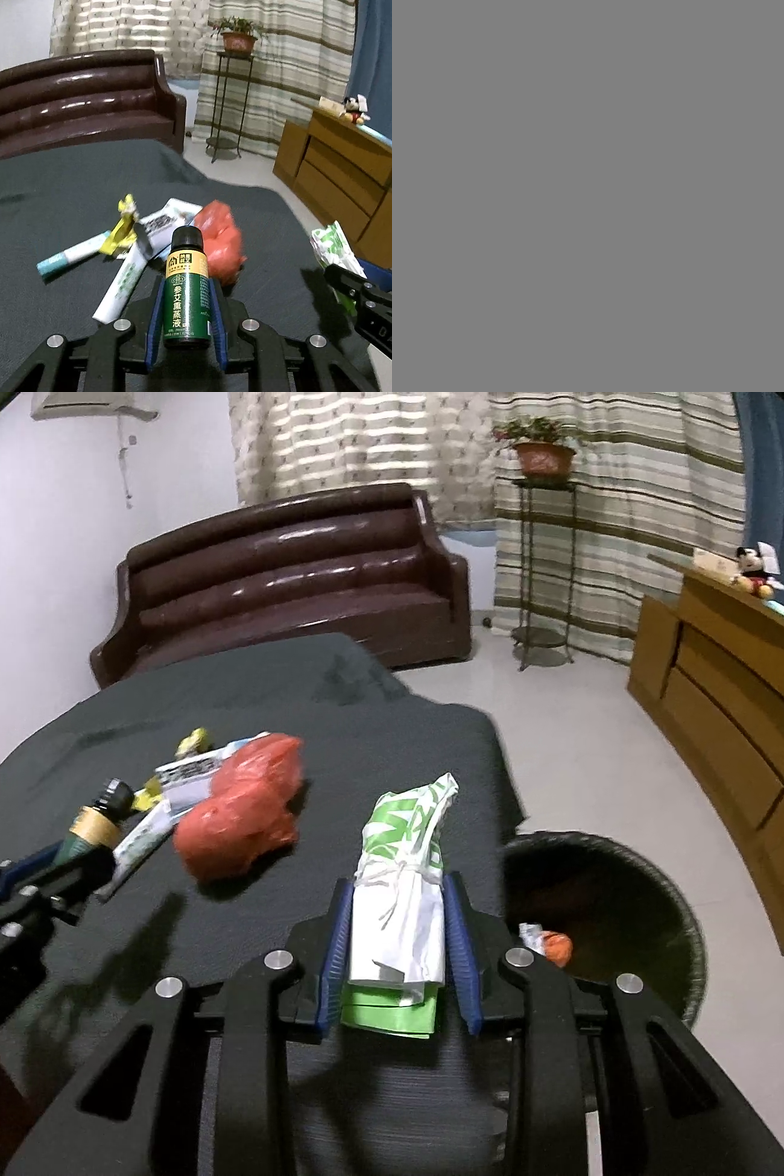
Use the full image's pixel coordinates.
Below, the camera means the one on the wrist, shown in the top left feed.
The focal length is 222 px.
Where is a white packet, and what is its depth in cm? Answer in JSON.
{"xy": [166, 226], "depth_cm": 21.0}
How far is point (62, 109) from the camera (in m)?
1.432
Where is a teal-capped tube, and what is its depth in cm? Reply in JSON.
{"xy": [72, 256], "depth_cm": 19.0}
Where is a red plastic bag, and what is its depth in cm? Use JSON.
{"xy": [222, 244], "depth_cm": 17.6}
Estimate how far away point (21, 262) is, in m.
0.184
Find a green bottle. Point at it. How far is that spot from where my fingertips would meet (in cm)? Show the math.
Where the fingertips would meet: pixel (187, 286), depth ≈ 13.1 cm
Green bottle: pixel (186, 298), depth ≈ 10.1 cm
Forward = object depth - fingertip depth = 10.1 - 13.1 = -3.0 cm
Right of the fingertips ≈ 0.0 cm
Down from the fingertips ≈ -0.2 cm
Straight-line distance = √(forward² + right² + down²) = √((-3.0)² + 0.0² + (-0.2)²) = 3.0 cm
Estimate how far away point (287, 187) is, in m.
1.591
